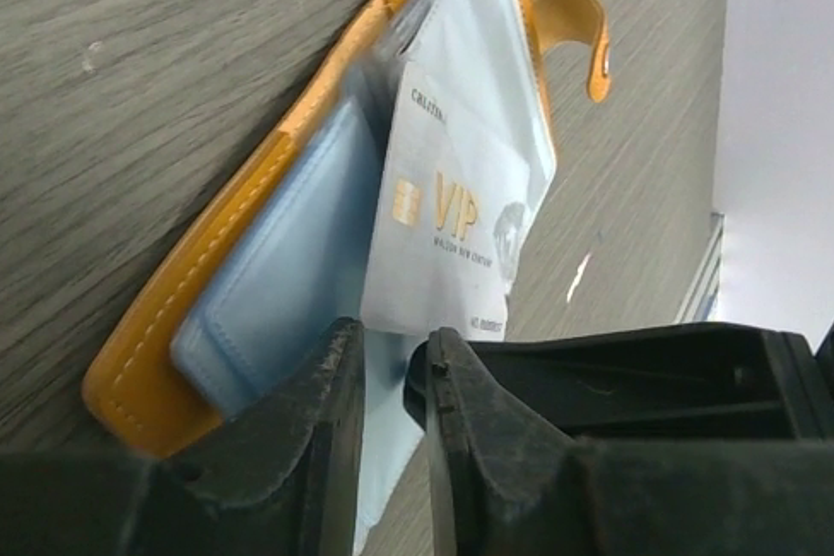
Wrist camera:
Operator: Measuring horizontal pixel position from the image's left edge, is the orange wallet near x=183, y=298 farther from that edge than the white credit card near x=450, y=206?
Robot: no
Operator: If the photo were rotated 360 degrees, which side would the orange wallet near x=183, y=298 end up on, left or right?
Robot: left
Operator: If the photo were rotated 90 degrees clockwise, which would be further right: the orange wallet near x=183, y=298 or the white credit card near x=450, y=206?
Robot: the white credit card
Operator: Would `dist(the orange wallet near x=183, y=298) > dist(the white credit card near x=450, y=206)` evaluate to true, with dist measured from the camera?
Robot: no
